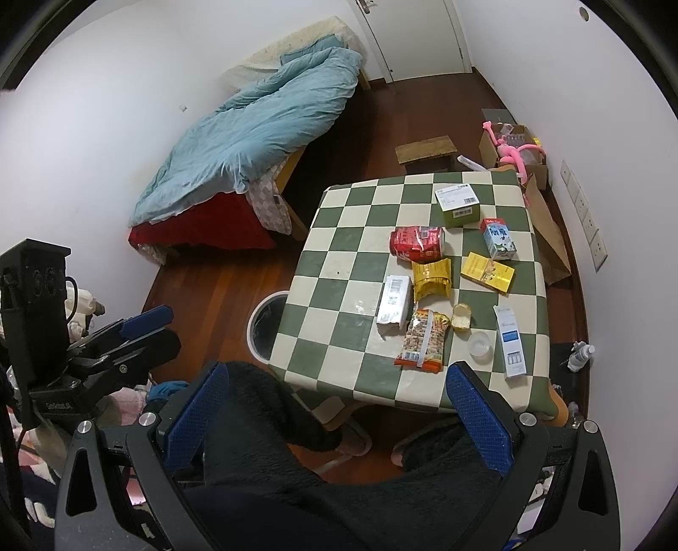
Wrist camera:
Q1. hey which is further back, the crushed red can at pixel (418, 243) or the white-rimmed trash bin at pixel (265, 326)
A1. The white-rimmed trash bin

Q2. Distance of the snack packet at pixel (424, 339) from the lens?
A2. 0.424 meters

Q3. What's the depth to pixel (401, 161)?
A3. 1.054 meters

